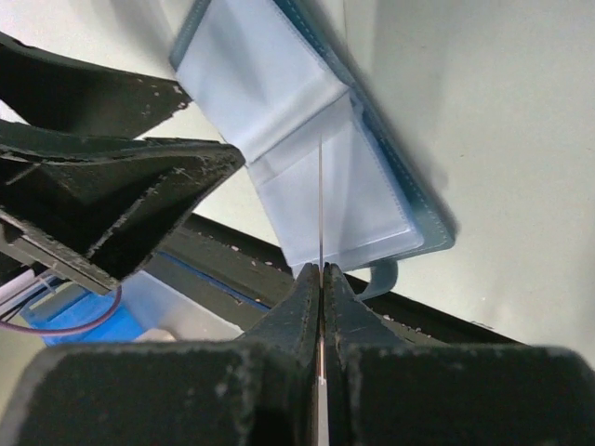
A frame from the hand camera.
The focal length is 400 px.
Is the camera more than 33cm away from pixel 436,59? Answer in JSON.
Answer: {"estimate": false}
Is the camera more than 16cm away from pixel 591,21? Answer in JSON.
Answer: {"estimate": false}
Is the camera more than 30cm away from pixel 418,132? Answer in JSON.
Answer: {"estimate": false}
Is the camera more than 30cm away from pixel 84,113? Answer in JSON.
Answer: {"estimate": false}
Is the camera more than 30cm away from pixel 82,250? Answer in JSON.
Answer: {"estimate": false}
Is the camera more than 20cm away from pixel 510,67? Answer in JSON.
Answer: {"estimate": false}
